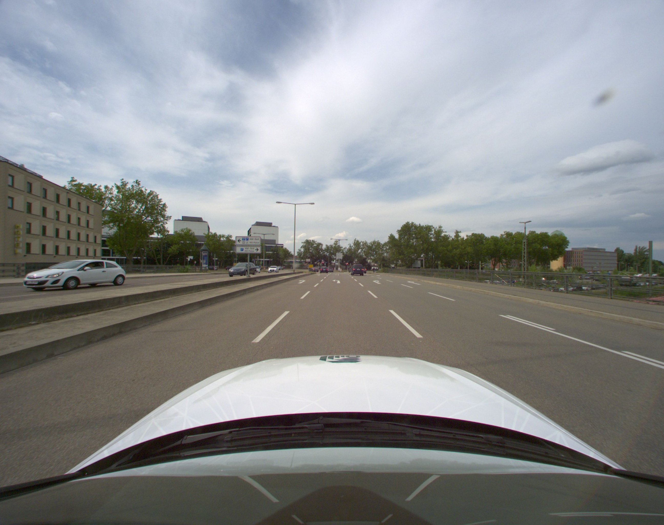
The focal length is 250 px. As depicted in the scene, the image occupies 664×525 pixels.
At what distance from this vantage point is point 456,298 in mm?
11399

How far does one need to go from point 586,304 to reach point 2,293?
2368 centimetres

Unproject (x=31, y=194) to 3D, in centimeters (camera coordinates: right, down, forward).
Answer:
(-4246, -915, 3456)

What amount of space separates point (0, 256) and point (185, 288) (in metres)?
40.3

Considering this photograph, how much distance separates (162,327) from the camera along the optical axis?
606 cm

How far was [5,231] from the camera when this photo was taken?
1203 inches

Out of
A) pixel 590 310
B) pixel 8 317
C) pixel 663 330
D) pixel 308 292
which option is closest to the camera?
pixel 8 317

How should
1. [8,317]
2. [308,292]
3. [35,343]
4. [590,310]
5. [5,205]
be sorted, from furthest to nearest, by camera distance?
[5,205]
[308,292]
[590,310]
[8,317]
[35,343]

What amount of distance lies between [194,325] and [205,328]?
0.59 meters

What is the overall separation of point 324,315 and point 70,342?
525 centimetres

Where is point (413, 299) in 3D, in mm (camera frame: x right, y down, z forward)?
(3351, 1638, 10774)

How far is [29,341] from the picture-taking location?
4.19 meters

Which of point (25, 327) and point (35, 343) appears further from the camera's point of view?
point (25, 327)

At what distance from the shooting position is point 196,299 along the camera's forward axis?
8901 mm

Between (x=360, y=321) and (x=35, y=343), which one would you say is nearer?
(x=35, y=343)

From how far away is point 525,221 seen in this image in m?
29.5

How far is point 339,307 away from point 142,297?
6.33m

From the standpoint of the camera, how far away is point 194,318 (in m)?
7.02

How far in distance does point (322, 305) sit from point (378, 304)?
2.08m

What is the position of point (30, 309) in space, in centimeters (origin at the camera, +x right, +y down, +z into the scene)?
(-647, 100, 525)

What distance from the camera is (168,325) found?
6.24 meters

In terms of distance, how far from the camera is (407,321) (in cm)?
659

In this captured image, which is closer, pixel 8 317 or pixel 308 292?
pixel 8 317
